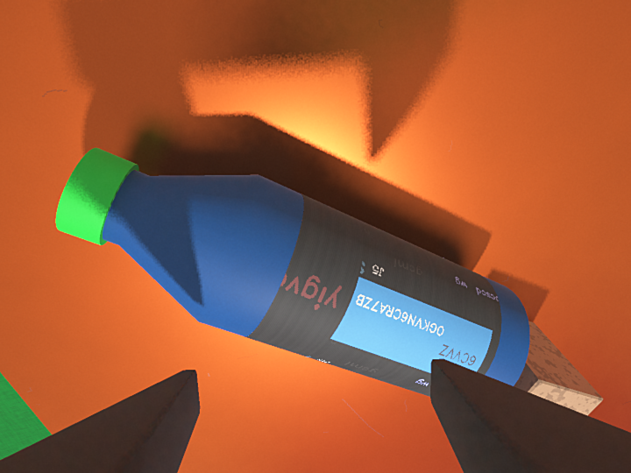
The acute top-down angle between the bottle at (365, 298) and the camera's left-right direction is 27°.
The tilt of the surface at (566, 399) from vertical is 90°.
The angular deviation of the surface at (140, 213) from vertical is 53°.
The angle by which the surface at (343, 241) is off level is 61°.
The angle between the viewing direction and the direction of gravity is 27°.
